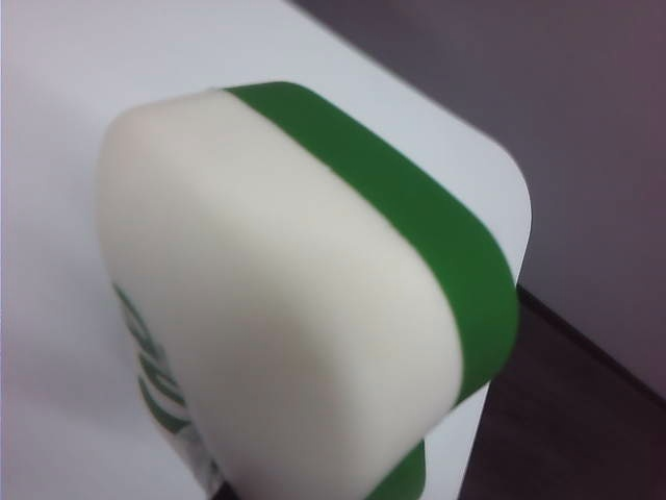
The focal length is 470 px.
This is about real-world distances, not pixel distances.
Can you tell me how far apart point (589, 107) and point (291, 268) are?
68.2cm

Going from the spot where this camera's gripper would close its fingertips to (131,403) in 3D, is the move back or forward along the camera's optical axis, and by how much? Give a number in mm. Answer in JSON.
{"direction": "forward", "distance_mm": 94}

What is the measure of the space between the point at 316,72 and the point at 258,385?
214mm

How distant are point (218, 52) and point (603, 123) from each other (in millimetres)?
594

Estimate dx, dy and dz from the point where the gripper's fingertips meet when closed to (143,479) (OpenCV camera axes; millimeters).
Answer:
(-69, 55, 93)

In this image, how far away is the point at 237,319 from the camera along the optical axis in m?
0.075

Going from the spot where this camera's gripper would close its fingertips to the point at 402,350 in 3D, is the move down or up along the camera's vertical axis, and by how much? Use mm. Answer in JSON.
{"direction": "up", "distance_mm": 22}

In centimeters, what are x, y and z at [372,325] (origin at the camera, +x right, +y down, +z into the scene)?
(0.5, 1.1, 7.0)

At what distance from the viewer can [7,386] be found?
0.556 ft

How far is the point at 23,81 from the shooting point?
7.26 inches

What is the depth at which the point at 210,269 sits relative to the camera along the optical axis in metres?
0.077

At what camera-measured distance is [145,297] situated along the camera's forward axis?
3.53 inches

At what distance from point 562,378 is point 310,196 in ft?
4.462

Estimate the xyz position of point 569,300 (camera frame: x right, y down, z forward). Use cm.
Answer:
(54.0, 12.2, 111.4)

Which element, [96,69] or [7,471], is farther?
[96,69]

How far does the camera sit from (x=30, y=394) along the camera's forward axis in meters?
0.173

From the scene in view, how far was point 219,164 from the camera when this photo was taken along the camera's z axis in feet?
0.266

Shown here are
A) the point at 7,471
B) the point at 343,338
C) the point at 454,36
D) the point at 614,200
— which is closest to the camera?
the point at 343,338

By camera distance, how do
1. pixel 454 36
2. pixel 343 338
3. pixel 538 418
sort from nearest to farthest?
pixel 343 338 → pixel 454 36 → pixel 538 418

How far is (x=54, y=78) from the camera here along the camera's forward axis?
190mm

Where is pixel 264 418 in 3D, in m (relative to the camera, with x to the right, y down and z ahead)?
(-0.012, 0.027, 0.075)

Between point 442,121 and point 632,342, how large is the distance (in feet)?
3.765

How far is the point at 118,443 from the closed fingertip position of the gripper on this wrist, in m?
0.125

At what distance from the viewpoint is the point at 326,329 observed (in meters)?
0.070

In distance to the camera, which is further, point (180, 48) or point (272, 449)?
point (180, 48)

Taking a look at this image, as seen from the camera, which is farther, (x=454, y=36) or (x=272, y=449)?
(x=454, y=36)

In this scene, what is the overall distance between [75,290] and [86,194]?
0.038m
